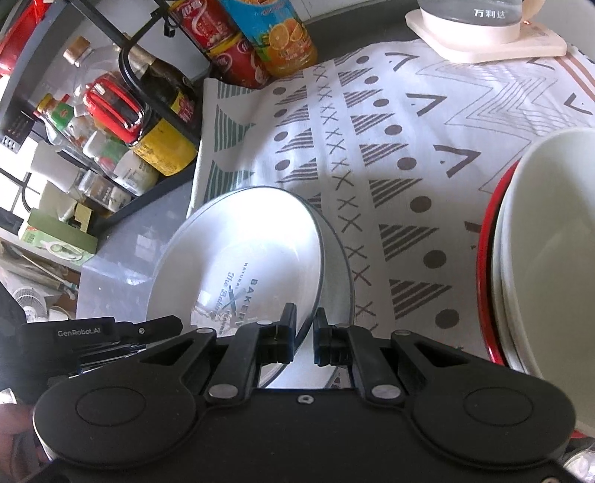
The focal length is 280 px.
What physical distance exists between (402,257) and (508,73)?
0.874 feet

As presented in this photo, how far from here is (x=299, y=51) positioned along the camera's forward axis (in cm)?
31.8

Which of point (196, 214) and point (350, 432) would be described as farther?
point (196, 214)

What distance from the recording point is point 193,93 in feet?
1.088

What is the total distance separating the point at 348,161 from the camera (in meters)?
0.258

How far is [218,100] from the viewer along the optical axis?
0.321 metres

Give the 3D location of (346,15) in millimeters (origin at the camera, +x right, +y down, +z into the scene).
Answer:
(63, -359, 318)

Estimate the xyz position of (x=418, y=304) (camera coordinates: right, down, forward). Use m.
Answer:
(0.084, 0.043, 0.190)

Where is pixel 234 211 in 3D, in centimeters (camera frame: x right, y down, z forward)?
(-5.5, -2.7, 20.9)

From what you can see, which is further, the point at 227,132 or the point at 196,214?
the point at 227,132

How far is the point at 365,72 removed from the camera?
11.62 inches

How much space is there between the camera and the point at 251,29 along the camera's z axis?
27.6 cm

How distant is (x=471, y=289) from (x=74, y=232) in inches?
24.15

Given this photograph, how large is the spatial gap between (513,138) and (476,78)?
0.099 meters

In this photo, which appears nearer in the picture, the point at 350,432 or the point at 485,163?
the point at 350,432

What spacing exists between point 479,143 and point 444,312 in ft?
0.516

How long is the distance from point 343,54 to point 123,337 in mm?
419

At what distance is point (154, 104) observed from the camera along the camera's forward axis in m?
0.233

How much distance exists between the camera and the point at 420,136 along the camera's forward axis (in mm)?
236

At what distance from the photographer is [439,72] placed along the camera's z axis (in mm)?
248

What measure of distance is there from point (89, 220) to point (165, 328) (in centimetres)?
47.4

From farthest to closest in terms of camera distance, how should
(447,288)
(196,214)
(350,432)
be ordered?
(196,214), (447,288), (350,432)

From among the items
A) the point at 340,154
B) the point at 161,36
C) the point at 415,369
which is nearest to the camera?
the point at 415,369
